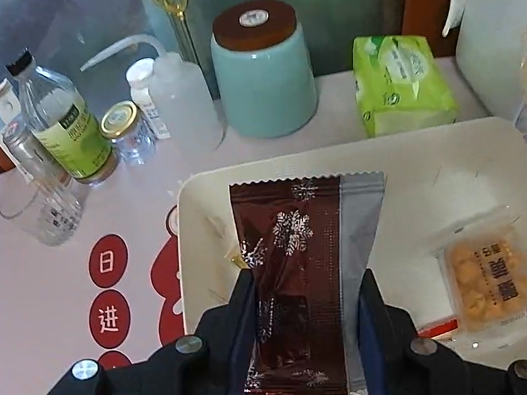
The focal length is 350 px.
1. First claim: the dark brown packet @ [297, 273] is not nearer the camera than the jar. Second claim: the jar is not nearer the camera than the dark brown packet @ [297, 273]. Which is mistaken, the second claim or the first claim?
The first claim.
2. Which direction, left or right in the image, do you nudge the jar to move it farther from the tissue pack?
Left.
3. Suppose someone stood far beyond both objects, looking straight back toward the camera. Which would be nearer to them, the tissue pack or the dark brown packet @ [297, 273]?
The tissue pack.
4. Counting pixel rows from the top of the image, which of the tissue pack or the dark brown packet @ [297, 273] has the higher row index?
The dark brown packet.
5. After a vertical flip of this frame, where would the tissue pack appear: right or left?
Right.
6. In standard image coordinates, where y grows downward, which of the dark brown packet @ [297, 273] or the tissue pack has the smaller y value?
The tissue pack.
